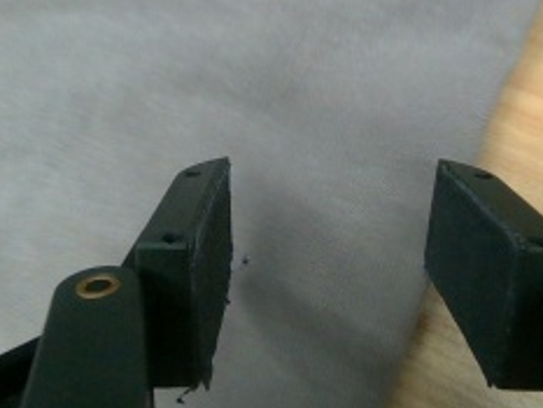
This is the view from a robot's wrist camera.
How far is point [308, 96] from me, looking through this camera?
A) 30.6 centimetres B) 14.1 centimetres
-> B)
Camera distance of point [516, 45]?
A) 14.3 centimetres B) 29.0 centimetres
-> A)
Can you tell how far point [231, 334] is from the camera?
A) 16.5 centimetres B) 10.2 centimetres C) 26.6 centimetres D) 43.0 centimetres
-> B)
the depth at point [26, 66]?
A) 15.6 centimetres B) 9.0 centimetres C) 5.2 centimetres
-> A)
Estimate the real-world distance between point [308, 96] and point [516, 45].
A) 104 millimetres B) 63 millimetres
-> B)
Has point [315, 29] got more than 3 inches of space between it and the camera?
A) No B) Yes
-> B)
